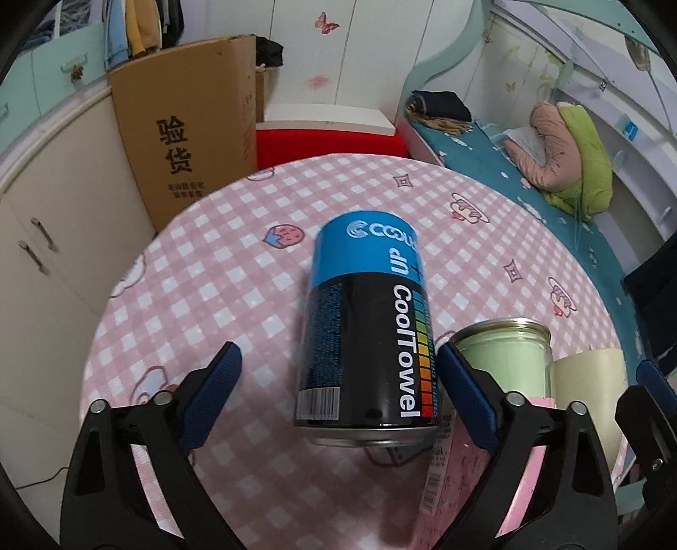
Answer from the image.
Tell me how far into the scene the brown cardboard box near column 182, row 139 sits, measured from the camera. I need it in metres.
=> The camera is separated from the brown cardboard box near column 182, row 139 by 0.641 m.
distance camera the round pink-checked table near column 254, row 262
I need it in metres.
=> The round pink-checked table near column 254, row 262 sits 0.185 m from the camera.
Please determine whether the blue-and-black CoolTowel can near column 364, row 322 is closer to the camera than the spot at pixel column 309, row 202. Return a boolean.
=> true
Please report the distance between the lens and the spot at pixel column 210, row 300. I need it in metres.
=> Along the camera's viewing axis, the spot at pixel column 210, row 300 is 0.162 m out.
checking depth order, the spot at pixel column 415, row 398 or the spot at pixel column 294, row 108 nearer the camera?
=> In the comparison between the spot at pixel column 415, row 398 and the spot at pixel column 294, row 108, the closer to the camera is the spot at pixel column 415, row 398.
